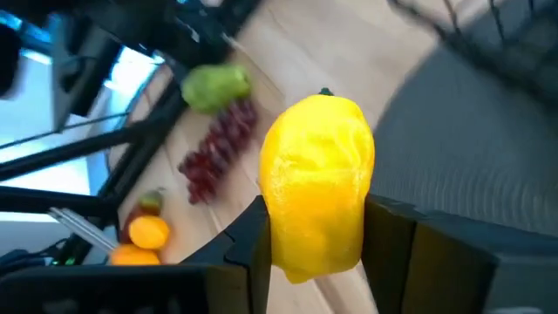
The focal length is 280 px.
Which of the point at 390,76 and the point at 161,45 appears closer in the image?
the point at 390,76

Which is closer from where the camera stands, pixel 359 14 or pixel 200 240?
pixel 359 14

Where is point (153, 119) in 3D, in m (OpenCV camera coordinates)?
(-0.227, -0.067, 0.489)

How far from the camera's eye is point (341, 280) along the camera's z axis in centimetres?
26.0

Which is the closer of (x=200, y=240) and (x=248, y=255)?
(x=248, y=255)

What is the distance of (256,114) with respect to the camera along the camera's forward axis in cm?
37.7

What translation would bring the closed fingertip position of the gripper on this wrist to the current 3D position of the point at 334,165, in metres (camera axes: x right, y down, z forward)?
(0.005, -0.016, -0.021)

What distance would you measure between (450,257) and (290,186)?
4.9cm

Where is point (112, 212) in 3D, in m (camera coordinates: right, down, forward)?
(-0.339, 0.108, 0.555)

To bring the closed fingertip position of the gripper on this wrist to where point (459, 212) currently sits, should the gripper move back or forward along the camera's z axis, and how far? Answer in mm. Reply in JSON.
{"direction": "forward", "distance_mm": 106}

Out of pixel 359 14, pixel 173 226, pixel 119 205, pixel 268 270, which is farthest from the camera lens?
pixel 119 205

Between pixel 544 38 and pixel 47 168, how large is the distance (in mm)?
624

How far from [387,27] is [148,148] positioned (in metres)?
0.441

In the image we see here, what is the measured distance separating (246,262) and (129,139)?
1.637 feet

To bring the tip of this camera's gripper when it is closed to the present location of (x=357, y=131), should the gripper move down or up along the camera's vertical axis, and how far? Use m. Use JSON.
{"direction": "up", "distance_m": 0.027}

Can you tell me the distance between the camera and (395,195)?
0.811 feet

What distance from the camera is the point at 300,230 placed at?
90 millimetres

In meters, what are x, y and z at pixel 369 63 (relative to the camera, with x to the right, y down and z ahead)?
(0.088, -0.098, 0.294)

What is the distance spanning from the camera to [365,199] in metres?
0.092

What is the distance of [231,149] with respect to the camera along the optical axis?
0.371m

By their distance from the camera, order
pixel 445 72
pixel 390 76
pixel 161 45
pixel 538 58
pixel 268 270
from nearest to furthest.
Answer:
pixel 268 270 → pixel 538 58 → pixel 445 72 → pixel 390 76 → pixel 161 45

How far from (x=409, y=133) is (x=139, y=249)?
1.371ft

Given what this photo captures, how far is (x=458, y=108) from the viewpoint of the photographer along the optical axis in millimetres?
232

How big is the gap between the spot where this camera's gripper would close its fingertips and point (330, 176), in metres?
0.025

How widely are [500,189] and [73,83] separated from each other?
3.128 ft

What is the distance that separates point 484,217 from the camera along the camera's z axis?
0.672 ft

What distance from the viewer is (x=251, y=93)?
39.9cm
